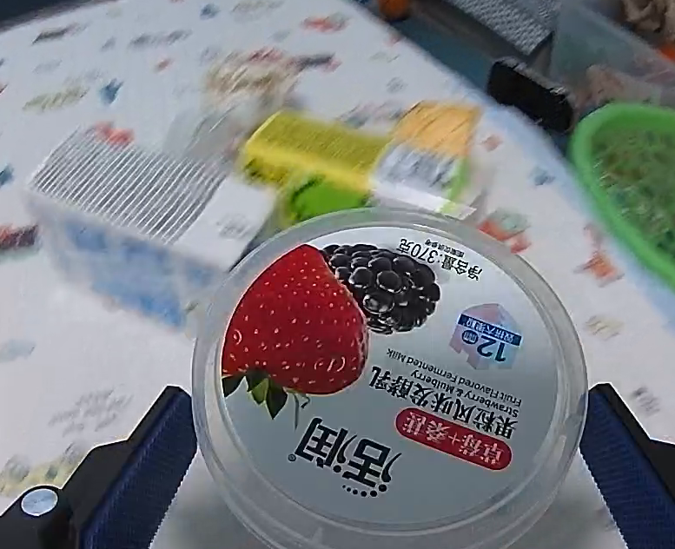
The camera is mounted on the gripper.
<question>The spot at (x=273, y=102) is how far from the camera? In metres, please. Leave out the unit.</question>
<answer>0.304</answer>
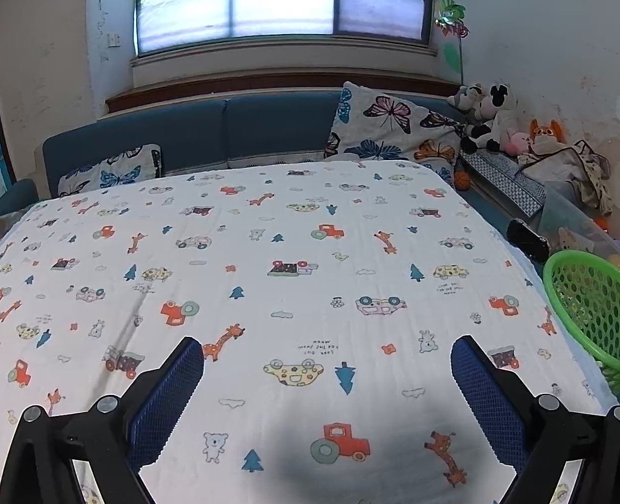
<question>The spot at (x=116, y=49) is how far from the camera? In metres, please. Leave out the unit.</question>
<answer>1.271</answer>
